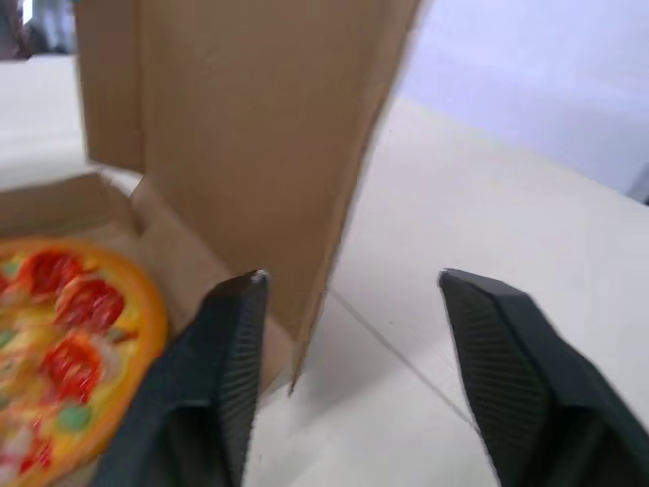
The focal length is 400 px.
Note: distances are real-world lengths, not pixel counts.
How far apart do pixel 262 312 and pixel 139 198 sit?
243mm

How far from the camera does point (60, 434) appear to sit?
6.42 inches

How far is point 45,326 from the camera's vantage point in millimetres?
202

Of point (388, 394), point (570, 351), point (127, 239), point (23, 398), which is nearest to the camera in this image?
point (570, 351)

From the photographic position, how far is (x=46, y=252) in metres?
0.233

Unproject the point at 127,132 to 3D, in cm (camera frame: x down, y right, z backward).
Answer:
(-8.0, -14.0, -27.6)

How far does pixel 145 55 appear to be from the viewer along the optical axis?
25.0 cm

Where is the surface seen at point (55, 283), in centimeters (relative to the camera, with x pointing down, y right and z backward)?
(2.1, -15.2, -22.0)

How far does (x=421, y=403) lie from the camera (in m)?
0.218

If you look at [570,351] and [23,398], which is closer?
[570,351]

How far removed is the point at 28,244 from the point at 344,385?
0.672ft

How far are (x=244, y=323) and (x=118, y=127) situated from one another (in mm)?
254

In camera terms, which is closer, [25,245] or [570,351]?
[570,351]

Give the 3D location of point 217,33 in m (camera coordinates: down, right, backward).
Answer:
(-0.103, -0.052, -0.190)

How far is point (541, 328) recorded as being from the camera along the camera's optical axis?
6.9 centimetres

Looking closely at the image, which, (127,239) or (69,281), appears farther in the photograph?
(127,239)

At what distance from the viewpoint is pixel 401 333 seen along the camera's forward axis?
0.256 metres

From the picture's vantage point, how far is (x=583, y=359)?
0.213 ft

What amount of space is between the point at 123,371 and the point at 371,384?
13.0 centimetres

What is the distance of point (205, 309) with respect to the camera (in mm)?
77

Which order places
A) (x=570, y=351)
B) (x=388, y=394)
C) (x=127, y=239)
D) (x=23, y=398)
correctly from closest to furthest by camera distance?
1. (x=570, y=351)
2. (x=23, y=398)
3. (x=388, y=394)
4. (x=127, y=239)

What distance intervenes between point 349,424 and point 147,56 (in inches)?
9.91
